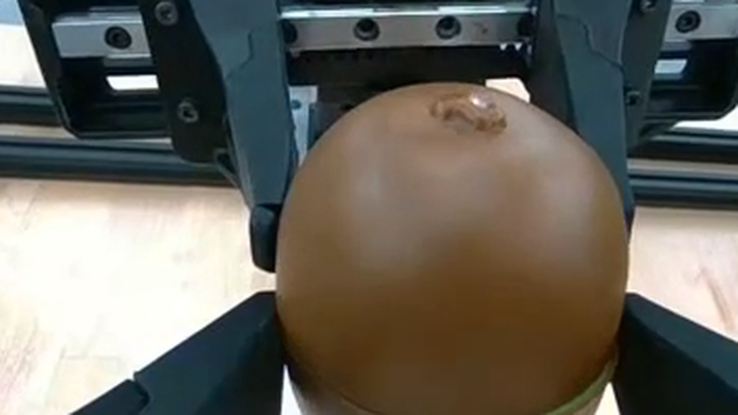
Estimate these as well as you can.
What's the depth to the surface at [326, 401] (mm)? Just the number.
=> 90
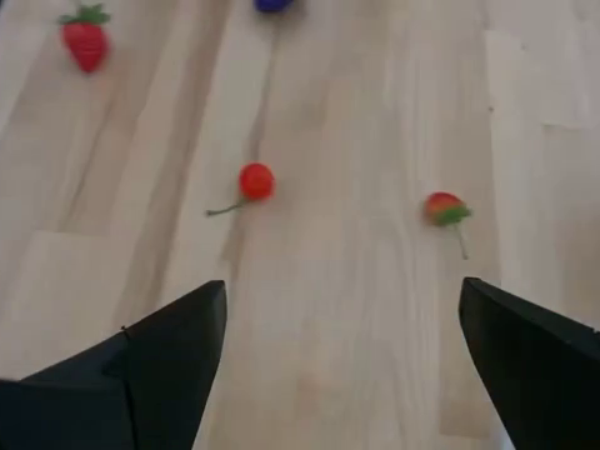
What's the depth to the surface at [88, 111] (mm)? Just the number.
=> 308
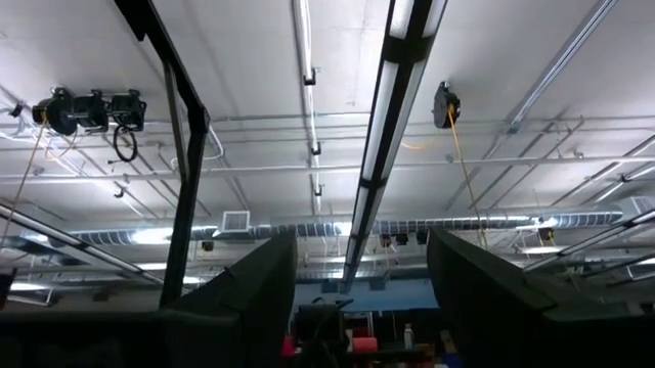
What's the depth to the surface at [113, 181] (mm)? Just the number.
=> 3430
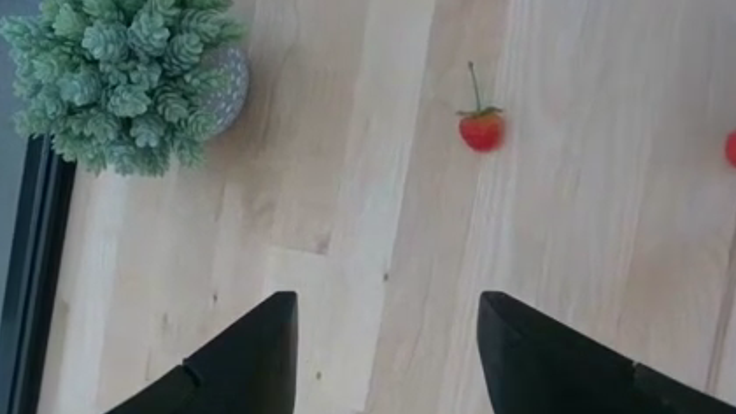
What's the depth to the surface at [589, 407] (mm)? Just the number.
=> 68
